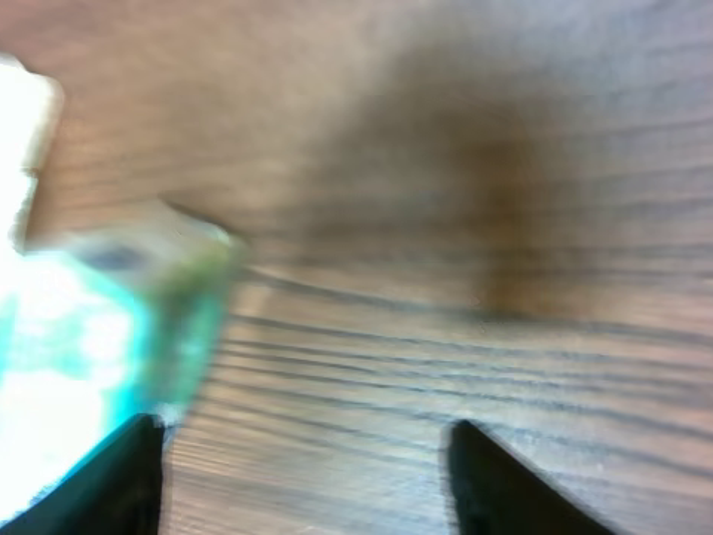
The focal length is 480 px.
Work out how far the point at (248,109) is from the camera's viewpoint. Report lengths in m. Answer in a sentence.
I'd estimate 0.112 m.

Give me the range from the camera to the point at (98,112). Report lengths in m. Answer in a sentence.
It's roughly 0.122 m from the lens.

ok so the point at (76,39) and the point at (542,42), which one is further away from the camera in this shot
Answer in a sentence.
The point at (76,39) is farther.

